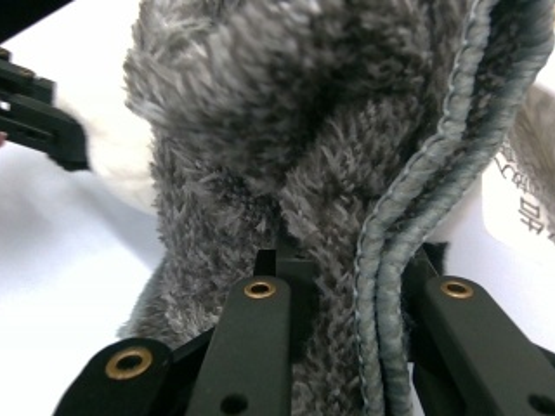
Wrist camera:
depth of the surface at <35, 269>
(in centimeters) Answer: 25.5
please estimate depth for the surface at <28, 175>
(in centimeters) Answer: 31.0
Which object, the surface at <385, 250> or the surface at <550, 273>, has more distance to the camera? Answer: surface at <550, 273>
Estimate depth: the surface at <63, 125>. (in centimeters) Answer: 19.5
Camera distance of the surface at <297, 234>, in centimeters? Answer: 8.4
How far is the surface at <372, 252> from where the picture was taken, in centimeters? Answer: 7.3
